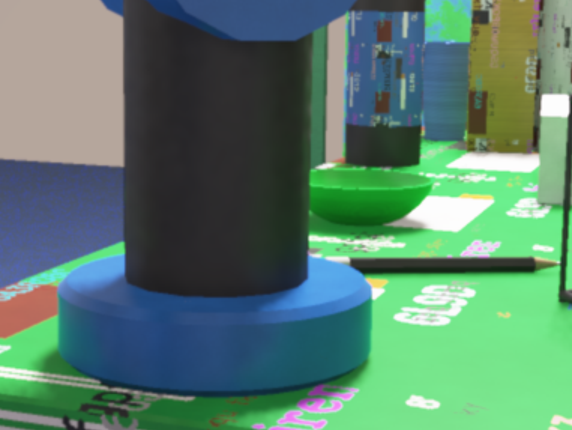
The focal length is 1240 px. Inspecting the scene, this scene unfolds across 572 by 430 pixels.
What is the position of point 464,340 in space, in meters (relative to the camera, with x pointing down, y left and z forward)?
(0.060, -0.085, 0.592)

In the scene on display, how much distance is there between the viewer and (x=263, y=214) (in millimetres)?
519

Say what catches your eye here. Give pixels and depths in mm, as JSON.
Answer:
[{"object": "pencil", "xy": [446, 265], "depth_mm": 732}, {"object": "box", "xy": [502, 57], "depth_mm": 1328}, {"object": "bowl", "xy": [367, 200], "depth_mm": 860}]

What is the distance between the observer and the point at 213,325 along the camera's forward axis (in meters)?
0.49

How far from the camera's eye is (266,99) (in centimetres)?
51.1

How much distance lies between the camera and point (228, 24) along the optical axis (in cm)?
48.1

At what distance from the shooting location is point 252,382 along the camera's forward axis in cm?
49.7

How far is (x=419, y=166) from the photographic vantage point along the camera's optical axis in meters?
1.23

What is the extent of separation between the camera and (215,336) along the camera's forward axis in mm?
491

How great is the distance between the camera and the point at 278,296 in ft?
1.71

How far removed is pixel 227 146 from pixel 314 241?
1.078 ft

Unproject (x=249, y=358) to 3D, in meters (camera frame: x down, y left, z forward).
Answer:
(0.057, 0.014, 0.495)
